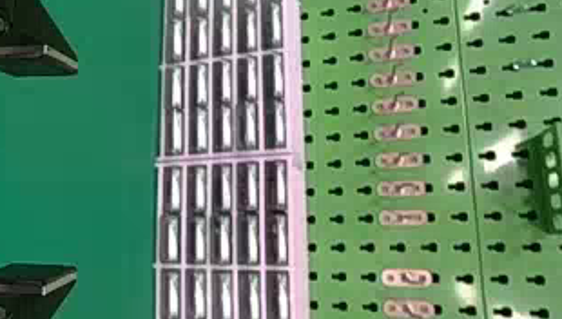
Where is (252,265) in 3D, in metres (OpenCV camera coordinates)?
(-0.042, 0.155, 0.565)

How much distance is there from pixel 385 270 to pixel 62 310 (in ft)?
1.63

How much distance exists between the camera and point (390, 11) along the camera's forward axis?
751 mm

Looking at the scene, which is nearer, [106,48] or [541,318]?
[106,48]

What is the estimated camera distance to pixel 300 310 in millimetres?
600

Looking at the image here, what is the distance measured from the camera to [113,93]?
1.710ft

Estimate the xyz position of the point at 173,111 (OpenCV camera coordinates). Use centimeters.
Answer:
(-17.7, -7.9, 63.0)

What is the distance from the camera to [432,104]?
0.71 metres

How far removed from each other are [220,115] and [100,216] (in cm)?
24.2

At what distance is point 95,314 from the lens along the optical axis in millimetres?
454

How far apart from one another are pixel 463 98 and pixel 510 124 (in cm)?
8.4

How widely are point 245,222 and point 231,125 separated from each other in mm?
151

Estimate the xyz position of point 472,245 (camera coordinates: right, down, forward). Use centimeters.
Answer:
(30.8, 14.0, 65.7)

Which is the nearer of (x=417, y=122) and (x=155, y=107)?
(x=155, y=107)

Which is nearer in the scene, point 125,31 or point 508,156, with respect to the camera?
point 125,31

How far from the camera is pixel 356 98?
73.7cm

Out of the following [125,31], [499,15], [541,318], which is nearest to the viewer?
[125,31]

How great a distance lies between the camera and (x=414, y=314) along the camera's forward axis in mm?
654

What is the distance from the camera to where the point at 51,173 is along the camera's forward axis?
0.40 meters

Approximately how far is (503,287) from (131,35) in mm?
693

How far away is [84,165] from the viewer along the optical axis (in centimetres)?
45.4

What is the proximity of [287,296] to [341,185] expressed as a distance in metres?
0.24

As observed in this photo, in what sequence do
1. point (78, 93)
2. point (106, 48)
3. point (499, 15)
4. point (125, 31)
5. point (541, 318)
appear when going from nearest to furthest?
point (78, 93)
point (106, 48)
point (125, 31)
point (541, 318)
point (499, 15)
